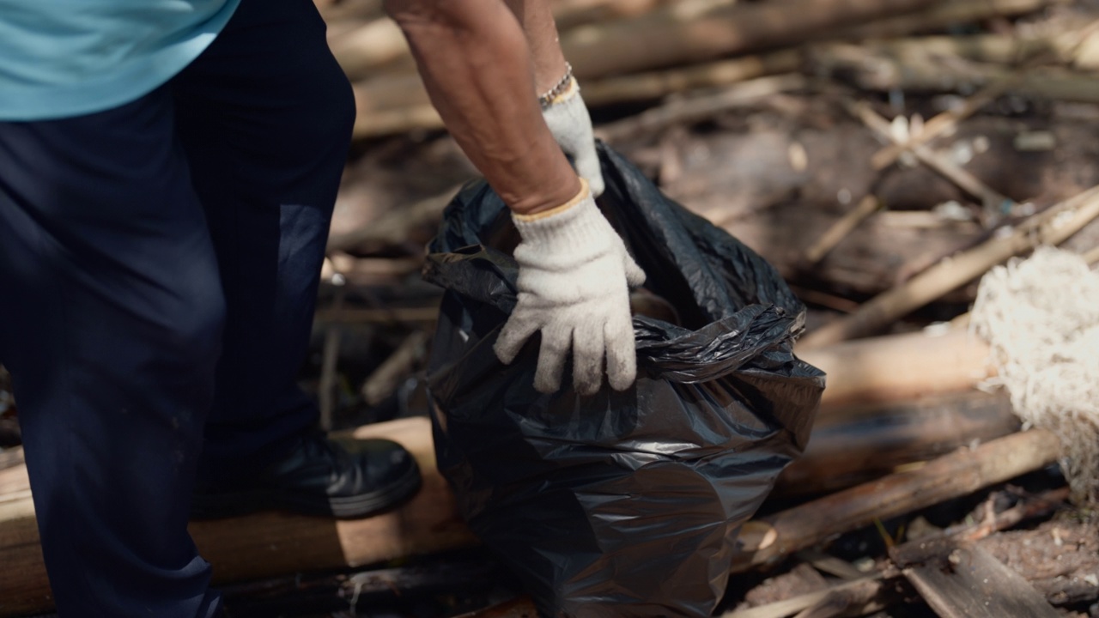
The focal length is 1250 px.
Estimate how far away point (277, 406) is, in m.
1.439
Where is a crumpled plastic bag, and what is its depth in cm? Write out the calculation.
Pixel: (632, 445)
Edge pixels: (603, 148), (635, 614)
Size in pixels = sqrt((635 - 603)^2 + (614 - 148)^2) = 467 px
Physical size ≈ 49.0 cm
Depth = focal length * physical size / size in pixels = 1250 * 49.0 / 467 = 131.2 cm
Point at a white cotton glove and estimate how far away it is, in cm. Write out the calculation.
Pixel: (573, 298)
Edge pixels: (583, 182), (583, 393)
Size in pixels = 393 - 182 = 211 px
Physical size ≈ 20.2 cm
Depth = focal length * physical size / size in pixels = 1250 * 20.2 / 211 = 119.7 cm
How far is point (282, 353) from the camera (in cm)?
140.4
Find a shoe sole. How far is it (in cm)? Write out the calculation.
Pixel: (308, 501)
Edge pixels: (191, 508), (418, 491)
Size in pixels = sqrt((418 - 191)^2 + (508 - 491)^2) = 228 px
Physical size ≈ 26.8 cm
Depth = focal length * physical size / size in pixels = 1250 * 26.8 / 228 = 146.9 cm
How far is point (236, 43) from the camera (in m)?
1.240
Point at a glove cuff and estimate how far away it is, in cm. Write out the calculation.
Pixel: (566, 223)
Edge pixels: (517, 229), (605, 219)
Size in pixels = sqrt((605 - 517)^2 + (229 - 219)^2) = 89 px
Physical size ≈ 8.4 cm
Depth = focal length * physical size / size in pixels = 1250 * 8.4 / 89 = 118.0 cm
